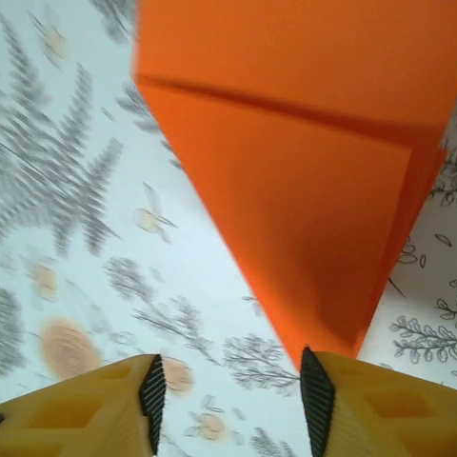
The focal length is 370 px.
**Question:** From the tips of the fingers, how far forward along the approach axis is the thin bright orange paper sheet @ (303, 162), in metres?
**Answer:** 0.036

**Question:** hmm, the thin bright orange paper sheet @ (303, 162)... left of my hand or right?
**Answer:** right

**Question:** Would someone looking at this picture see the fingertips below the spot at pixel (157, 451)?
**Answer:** no

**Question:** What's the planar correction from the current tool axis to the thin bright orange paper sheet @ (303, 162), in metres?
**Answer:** right: 0.020, up: 0.043

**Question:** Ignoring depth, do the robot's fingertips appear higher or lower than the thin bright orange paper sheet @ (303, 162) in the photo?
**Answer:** lower

